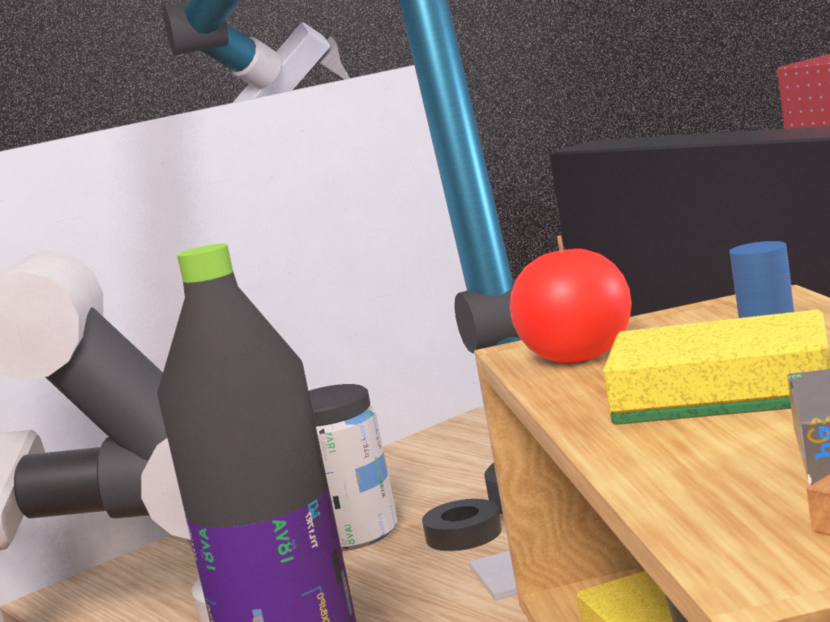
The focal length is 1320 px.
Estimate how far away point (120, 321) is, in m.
1.180
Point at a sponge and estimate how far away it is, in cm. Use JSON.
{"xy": [712, 367], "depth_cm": 67.8}
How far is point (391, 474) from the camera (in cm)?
127.7
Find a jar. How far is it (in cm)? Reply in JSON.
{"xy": [353, 464], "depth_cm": 108.9}
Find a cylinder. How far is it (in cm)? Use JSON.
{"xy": [762, 279], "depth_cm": 77.6}
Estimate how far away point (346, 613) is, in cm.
80.3
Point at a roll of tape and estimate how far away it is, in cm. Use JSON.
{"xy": [461, 525], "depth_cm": 106.5}
